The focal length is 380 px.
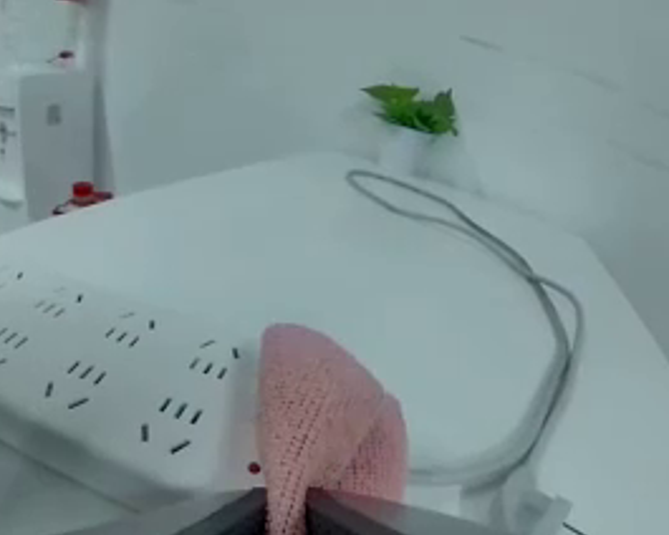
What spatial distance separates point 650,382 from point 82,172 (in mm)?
1524

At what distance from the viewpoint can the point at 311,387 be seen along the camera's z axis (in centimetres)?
12.0

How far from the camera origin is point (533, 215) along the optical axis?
32.22 inches

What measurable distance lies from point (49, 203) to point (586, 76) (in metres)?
1.529

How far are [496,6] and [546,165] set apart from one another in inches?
13.72

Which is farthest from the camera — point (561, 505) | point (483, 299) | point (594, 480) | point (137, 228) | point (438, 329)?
point (483, 299)

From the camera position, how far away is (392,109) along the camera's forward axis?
758mm

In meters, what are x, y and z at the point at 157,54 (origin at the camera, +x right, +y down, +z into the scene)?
(-0.502, -0.635, 0.985)

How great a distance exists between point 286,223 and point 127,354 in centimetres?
27.8

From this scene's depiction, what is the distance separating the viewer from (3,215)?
1.083 m

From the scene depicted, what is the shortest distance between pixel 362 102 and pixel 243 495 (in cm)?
89.3

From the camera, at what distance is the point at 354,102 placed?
866mm

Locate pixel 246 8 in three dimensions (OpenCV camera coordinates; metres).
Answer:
(-0.210, -0.658, 0.863)

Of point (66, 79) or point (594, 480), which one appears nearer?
point (594, 480)

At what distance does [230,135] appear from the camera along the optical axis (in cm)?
100.0

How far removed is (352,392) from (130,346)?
98 mm

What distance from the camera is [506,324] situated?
32.4 cm

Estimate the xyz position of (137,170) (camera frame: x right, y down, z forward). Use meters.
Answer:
(-0.642, -0.331, 1.156)

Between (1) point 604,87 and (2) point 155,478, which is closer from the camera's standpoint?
(2) point 155,478

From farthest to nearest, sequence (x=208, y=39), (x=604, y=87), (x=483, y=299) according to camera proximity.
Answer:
(x=208, y=39) → (x=604, y=87) → (x=483, y=299)

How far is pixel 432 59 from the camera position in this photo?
2.559 ft

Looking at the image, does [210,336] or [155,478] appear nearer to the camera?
[155,478]

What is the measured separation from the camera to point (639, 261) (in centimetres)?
76.3
